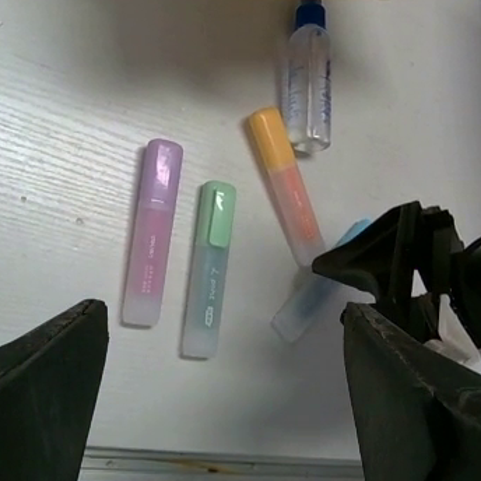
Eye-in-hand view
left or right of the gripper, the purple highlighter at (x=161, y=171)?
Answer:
left
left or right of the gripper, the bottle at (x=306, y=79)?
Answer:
right
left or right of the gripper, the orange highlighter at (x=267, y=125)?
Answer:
right
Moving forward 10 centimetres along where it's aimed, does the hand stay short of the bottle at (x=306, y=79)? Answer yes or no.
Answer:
yes
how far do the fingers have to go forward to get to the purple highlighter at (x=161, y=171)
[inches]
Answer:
7.0 inches
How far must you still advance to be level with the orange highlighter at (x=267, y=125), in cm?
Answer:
23.3 centimetres
